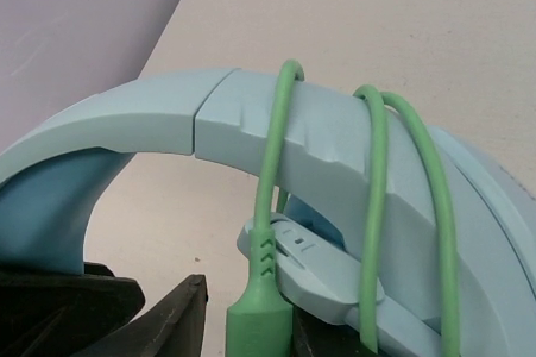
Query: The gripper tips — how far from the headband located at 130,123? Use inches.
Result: I estimate 2.6 in.
